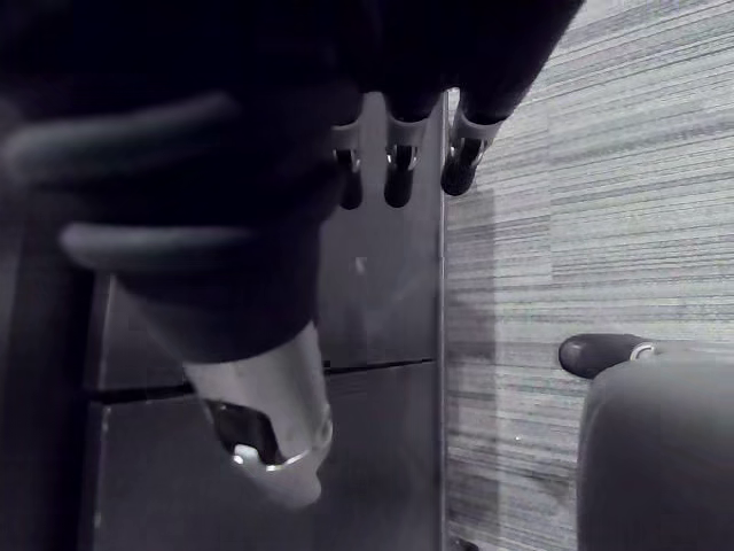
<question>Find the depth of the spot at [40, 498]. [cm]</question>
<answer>12.5</answer>
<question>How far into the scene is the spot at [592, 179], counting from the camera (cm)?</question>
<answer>54.9</answer>
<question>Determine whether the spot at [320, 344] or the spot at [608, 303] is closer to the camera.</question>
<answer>spot at [320, 344]</answer>
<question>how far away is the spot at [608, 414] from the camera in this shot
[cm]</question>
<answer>15.6</answer>
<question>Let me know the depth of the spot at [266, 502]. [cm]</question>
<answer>22.1</answer>
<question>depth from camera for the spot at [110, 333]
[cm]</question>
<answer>15.5</answer>
